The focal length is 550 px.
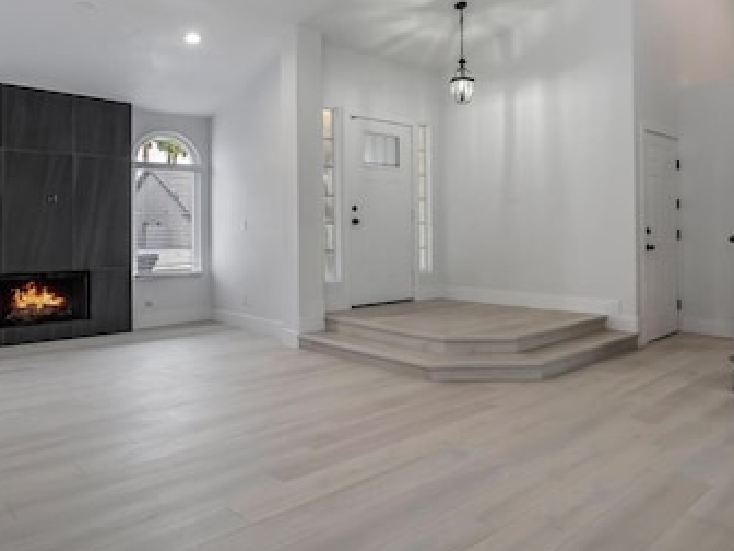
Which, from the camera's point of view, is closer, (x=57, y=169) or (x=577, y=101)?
(x=577, y=101)

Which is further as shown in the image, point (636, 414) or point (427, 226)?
point (427, 226)

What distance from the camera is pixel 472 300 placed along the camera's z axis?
21.9 ft

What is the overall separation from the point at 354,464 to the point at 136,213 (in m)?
5.64

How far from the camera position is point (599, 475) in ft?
8.31

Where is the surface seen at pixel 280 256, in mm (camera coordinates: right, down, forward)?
(-891, -238, 6276)

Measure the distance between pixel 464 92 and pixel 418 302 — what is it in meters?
2.62

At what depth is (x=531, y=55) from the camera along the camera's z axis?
582cm

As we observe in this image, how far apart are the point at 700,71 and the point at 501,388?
15.6ft

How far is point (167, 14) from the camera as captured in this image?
17.0 ft

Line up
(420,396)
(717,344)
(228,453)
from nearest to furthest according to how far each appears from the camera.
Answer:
1. (228,453)
2. (420,396)
3. (717,344)

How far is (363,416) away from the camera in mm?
3598

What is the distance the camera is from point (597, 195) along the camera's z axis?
17.3ft

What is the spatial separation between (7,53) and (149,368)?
3.45m

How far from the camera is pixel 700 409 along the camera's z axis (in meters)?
3.27

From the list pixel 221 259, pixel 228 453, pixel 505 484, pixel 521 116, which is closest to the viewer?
pixel 505 484

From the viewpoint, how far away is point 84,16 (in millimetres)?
5136

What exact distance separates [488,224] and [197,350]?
3.45 meters

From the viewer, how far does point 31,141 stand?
655cm

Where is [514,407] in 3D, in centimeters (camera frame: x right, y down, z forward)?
(99, 85, 359)

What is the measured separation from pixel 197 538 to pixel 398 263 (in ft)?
15.3

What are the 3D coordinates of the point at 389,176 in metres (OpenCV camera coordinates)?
(0.33, -1.22, 6.59)

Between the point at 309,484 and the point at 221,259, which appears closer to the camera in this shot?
the point at 309,484
